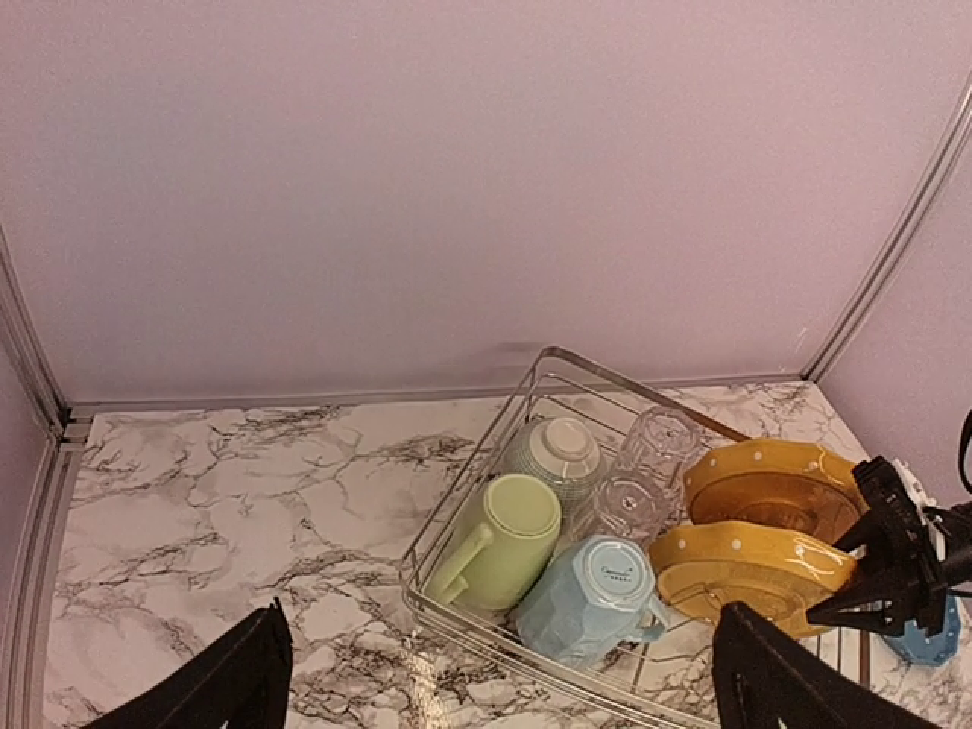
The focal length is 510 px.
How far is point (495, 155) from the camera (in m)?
0.433
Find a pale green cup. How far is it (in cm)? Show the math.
Position in the image: (508, 530)
Edges: (456, 526), (544, 567)
Span in the image = sqrt((544 - 456)^2 + (567 - 526)^2) = 97 px
Physical span ≈ 7.1 cm
Depth = focal length * physical span / span in the image = 510 * 7.1 / 97 = 37.3 cm
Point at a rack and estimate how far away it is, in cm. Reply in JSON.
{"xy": [656, 684], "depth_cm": 38.8}
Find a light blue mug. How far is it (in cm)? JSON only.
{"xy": [593, 603], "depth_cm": 30.2}
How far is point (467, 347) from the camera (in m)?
0.585
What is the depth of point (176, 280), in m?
0.421
